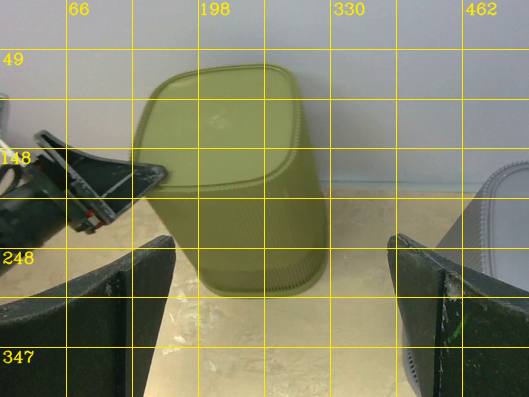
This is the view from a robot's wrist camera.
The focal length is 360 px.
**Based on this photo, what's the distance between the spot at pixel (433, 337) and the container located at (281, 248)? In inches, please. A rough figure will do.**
Roughly 15 inches.

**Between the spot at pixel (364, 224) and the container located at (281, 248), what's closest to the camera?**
the container located at (281, 248)

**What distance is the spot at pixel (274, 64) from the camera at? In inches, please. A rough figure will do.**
20 inches or so.

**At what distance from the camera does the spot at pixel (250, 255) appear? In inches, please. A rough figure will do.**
Approximately 19 inches.

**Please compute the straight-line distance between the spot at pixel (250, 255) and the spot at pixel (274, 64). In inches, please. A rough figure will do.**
I get 11 inches.

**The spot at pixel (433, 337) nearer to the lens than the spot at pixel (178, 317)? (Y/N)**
Y.

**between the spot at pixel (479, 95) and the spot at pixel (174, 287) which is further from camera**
The spot at pixel (174, 287), I'd say.

